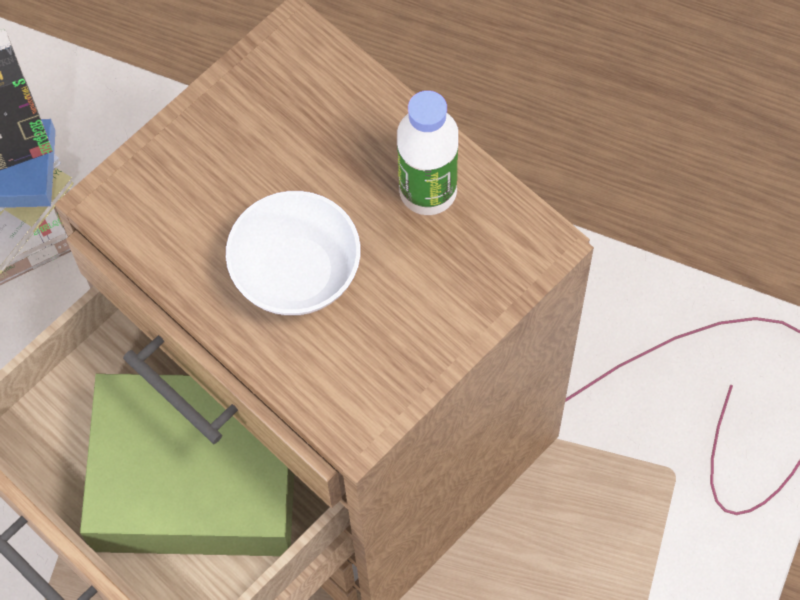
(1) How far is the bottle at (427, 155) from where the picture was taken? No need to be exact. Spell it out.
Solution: One hundred fifty centimetres
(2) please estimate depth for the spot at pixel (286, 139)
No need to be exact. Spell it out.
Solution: One hundred sixty-two centimetres
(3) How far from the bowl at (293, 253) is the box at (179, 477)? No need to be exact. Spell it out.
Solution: Twenty-three centimetres
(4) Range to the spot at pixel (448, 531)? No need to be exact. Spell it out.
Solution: One hundred ninety-two centimetres
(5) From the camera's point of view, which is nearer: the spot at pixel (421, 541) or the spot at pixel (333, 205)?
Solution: The spot at pixel (333, 205)
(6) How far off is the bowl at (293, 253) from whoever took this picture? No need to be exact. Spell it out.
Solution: One hundred fifty-eight centimetres
